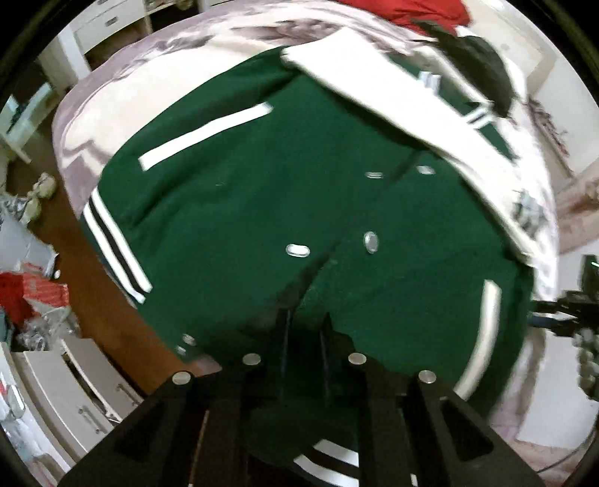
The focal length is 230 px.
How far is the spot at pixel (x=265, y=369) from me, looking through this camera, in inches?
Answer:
3.0 in.
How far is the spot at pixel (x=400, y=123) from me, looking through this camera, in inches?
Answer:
9.5 in.
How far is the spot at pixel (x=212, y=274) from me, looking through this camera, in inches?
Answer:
6.0 in.
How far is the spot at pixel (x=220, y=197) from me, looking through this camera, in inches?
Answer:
6.8 in.
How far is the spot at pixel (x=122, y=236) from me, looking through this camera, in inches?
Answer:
5.8 in.
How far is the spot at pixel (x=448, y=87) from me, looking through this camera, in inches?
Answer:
12.9 in.
